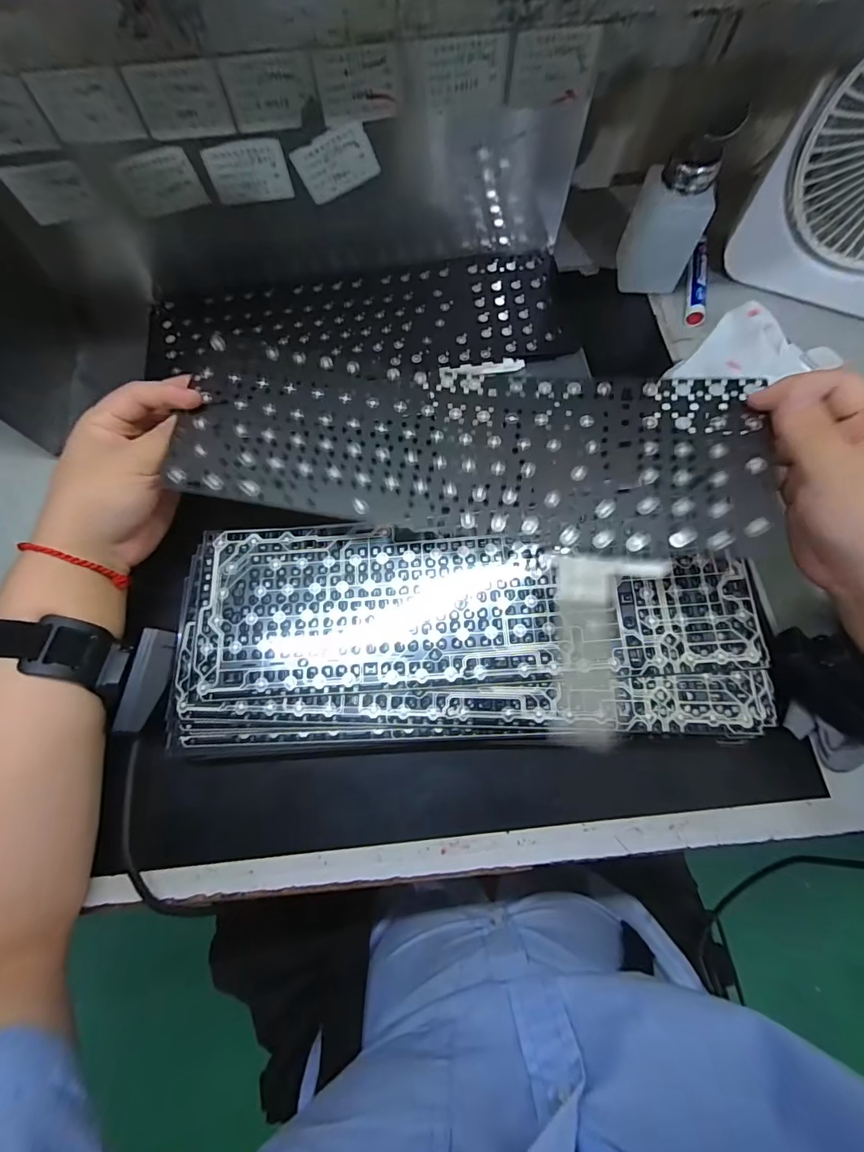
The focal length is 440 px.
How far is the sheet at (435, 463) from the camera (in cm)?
28.7
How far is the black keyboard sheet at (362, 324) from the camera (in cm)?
41.4
